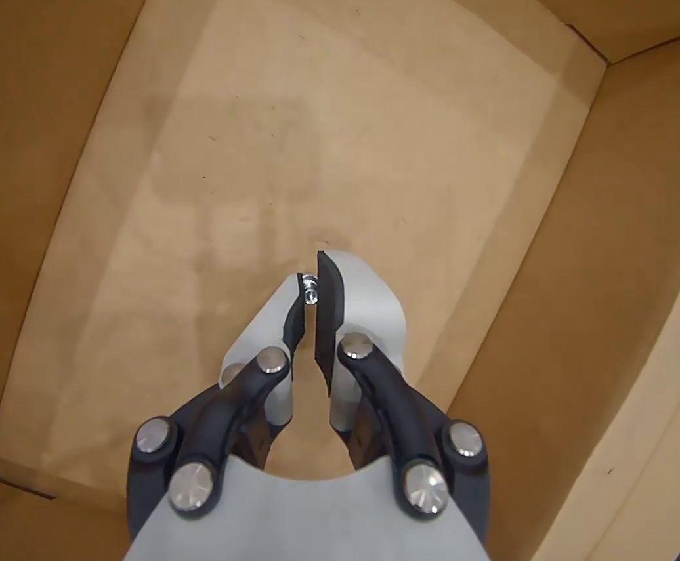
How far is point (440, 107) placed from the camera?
0.470 feet

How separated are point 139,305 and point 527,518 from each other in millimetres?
175

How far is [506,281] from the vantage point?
173 mm

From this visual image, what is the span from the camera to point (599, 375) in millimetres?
121

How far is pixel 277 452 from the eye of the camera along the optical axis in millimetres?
162

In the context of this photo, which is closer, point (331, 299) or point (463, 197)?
point (331, 299)

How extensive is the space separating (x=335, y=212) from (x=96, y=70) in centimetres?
10.6

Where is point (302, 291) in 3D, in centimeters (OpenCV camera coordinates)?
(-1.4, 0.5, 11.4)

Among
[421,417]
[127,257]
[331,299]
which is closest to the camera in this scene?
[421,417]

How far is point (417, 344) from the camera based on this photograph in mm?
167

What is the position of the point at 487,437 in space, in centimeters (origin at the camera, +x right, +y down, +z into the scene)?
(6.8, 7.4, 15.5)

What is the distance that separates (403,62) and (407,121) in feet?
0.09

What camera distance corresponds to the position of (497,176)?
0.16 metres

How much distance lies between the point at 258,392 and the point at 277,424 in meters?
0.02

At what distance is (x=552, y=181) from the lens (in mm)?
166

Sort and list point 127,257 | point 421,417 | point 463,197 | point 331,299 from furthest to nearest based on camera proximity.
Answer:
point 463,197 → point 127,257 → point 331,299 → point 421,417

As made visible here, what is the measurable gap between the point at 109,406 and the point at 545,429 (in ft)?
0.60

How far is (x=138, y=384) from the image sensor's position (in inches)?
5.43

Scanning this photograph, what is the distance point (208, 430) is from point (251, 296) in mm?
79

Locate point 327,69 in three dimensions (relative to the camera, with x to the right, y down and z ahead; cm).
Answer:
(-0.6, -8.9, 12.8)

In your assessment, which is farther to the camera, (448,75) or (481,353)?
(481,353)

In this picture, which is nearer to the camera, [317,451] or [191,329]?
[191,329]

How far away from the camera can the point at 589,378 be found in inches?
4.88
